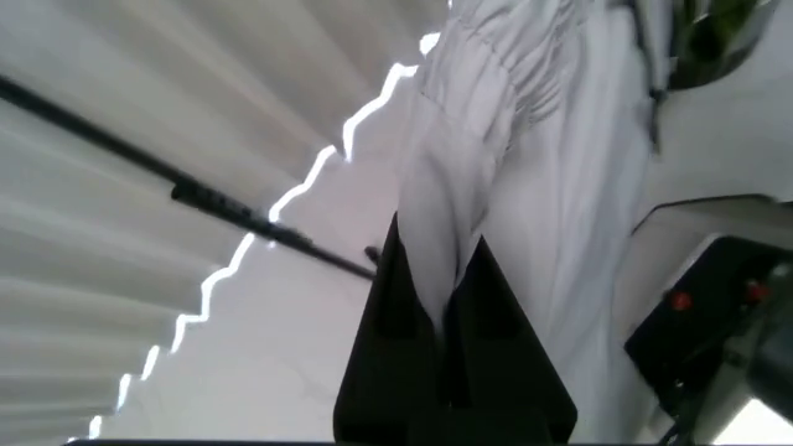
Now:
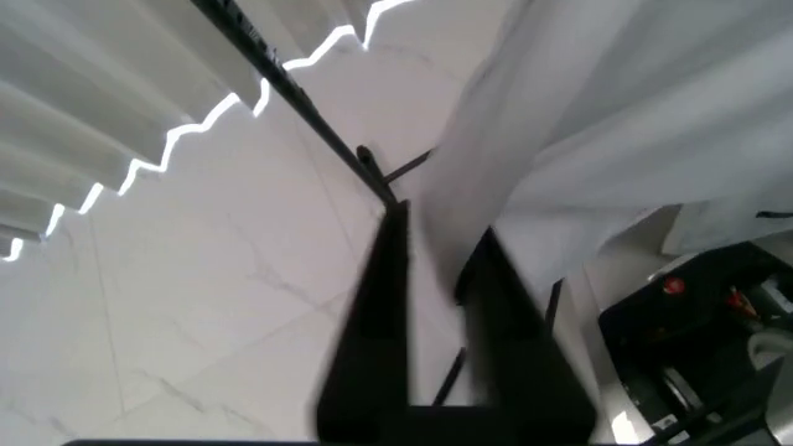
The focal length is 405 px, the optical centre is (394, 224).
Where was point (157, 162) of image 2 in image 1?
[199, 313]
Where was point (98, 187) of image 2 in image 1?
[155, 349]
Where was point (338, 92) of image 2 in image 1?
[337, 204]
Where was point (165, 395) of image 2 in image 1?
out of view
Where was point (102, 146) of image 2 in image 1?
[150, 314]
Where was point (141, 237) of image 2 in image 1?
[199, 386]
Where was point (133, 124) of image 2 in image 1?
[172, 287]
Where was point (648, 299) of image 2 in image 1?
[662, 320]
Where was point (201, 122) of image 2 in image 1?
[228, 265]
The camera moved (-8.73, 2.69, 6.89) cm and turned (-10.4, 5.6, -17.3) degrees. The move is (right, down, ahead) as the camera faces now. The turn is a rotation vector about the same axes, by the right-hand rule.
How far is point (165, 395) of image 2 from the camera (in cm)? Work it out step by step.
Same point in image 1: out of view, so can't triangulate
Depth by eye ≈ 108.7 cm
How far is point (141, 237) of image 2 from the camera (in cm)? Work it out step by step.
Same point in image 1: (199, 386)
Lens distortion: small
With the camera's turn undone = (199, 386) rotated by (10.4, -5.6, 17.3) degrees = (128, 243)
Disparity in x = 128 − 141 = -13 px
Pixels from centre = 128 − 394 = -266 px
Depth = (focal length × move right − pixels from centre × move ahead) / disparity = (405 × (-8.73) − (-266) × 6.89) / (-13) = (-3535.65 − (-1832.74)) / (-13) = -1702.91 / (-13) = 131.0 cm
